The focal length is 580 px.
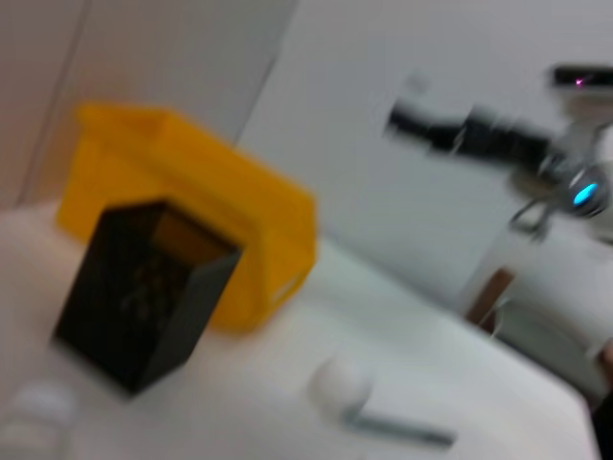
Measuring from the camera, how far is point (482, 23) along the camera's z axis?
0.78m

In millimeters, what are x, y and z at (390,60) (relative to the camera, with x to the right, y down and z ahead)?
(128, -244, 830)

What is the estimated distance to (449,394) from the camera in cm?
60.4

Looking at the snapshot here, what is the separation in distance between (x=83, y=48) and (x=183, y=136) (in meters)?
0.14

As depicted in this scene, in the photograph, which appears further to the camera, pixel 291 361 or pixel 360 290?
pixel 360 290

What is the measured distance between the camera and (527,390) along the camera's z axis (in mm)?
710

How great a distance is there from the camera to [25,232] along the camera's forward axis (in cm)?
49.6

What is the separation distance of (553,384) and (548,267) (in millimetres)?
1870

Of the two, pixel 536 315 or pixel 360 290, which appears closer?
pixel 360 290

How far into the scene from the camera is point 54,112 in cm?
49.8

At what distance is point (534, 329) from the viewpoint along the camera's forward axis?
2198mm

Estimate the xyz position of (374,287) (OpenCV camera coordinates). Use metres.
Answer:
(0.099, 0.073, 0.773)

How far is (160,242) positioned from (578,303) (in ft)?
7.95

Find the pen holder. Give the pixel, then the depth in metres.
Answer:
[145, 292], 0.359 metres

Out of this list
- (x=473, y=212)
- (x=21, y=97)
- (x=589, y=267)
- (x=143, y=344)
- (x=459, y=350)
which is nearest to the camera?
(x=143, y=344)

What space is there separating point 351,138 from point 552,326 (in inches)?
76.31

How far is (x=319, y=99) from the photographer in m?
0.87

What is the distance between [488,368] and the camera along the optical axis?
2.340 feet

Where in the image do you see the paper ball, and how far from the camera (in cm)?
[340, 384], 46.2 cm

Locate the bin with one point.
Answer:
(202,212)
